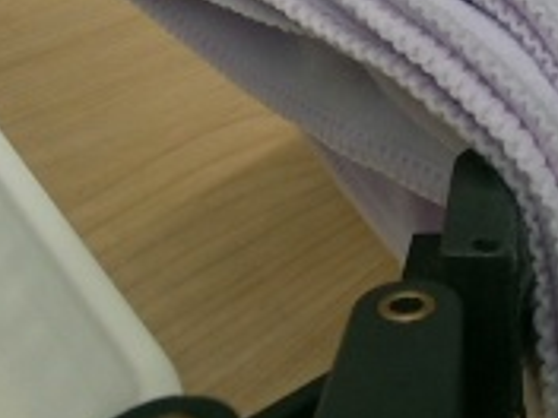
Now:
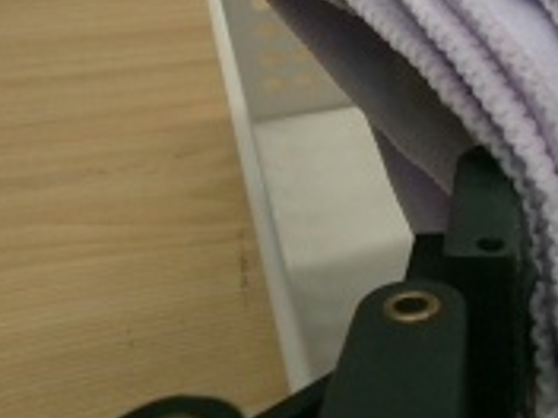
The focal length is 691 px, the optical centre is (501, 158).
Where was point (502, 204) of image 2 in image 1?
on the gripper
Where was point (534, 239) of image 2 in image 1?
moved
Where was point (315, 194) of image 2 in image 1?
out of view
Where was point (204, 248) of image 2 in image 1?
out of view
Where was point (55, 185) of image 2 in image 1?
out of view
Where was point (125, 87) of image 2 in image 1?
out of view
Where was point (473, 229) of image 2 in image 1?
on the gripper
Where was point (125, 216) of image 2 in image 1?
out of view
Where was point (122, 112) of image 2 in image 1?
out of view
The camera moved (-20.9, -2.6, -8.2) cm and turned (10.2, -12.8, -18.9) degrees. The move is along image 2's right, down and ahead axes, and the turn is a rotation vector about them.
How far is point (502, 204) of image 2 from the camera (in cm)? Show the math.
In image 1: it moves with the camera, so can't triangulate
Depth by eye ~ 8.5 cm
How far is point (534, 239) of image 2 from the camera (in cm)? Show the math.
In image 1: it moved, so can't triangulate
Depth by eye ~ 9.1 cm
